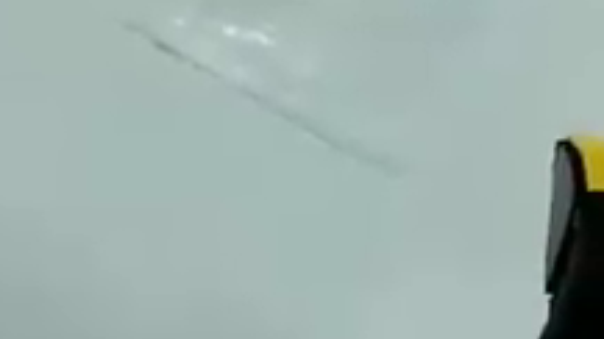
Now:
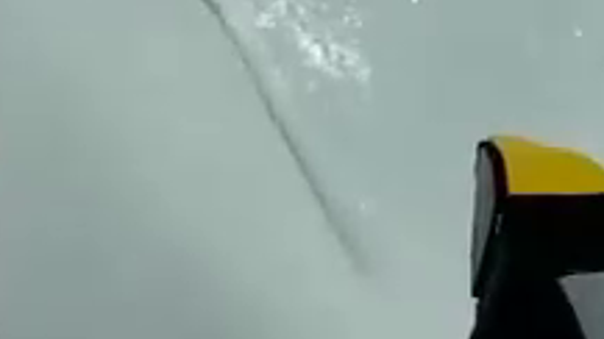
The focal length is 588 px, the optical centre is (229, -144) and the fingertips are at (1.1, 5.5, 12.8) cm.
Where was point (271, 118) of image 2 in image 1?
[267, 108]
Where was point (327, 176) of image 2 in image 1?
[332, 126]
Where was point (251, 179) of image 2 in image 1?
[277, 151]
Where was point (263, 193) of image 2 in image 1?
[291, 156]
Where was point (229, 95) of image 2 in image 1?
[225, 108]
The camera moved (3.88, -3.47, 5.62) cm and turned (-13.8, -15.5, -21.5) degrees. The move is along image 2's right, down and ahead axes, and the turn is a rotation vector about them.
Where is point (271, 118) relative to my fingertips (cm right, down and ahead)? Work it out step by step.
Match in image 1: (267, 108)
Lens distortion: noticeable, but triangulation still works here
Corrected for the turn = (267, 108) rotated by (13.8, 15.5, 21.5) degrees = (353, -13)
Shift in y = -13 - 118 = -131 px
Pixels from centre = -13 - (-144) = 131 px
Depth = (focal length * move down - pixels from centre * move ahead) / shift = (588 * (-3.47) - 131 * 5.62) / (-131) = (-2040.36 - 736.22) / (-131) = -2776.58 / (-131) = 21.2 cm
Right of the camera: about 1.6 cm
Down from the camera: about 10.2 cm
From the fingertips = (right, down, depth) - fingertips = (1.6, 10.2, 21.2) - (1.1, 5.5, 12.8) = (0.5, 4.7, 8.4) cm
Between the fingers? no
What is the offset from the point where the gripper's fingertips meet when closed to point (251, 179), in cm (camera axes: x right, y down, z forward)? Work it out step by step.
Match in image 1: (277, 151)
Lens distortion: noticeable, but triangulation still works here
Corrected for the turn = (277, 151) rotated by (13.8, 15.5, 21.5) degrees = (347, 25)
Shift in y = 25 - 179 = -154 px
Pixels from centre = 25 - (-144) = 169 px
Depth = (focal length * move down - pixels from centre * move ahead) / shift = (588 * (-3.47) - 169 * 5.62) / (-154) = (-2040.36 - 949.78) / (-154) = -2990.14 / (-154) = 19.4 cm
Right of the camera: about 0.8 cm
Down from the camera: about 12.0 cm
From the fingertips = (right, down, depth) - fingertips = (0.8, 12.0, 19.4) - (1.1, 5.5, 12.8) = (-0.3, 6.5, 6.6) cm
Between the fingers? no
